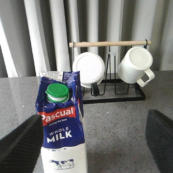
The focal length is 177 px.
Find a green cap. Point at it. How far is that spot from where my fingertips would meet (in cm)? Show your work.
Where the fingertips would meet: at (98, 129), depth ≈ 11.6 cm
Green cap: at (57, 93), depth ≈ 24.6 cm
Forward = object depth - fingertip depth = 24.6 - 11.6 = 13.0 cm
Right of the fingertips ≈ -5.7 cm
Down from the fingertips ≈ -1.4 cm
Distance = √(forward² + right² + down²) = √(13.0² + (-5.7)² + (-1.4)²) = 14.3 cm
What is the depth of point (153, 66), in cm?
77.6
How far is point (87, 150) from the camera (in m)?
0.393
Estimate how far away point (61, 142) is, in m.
0.264
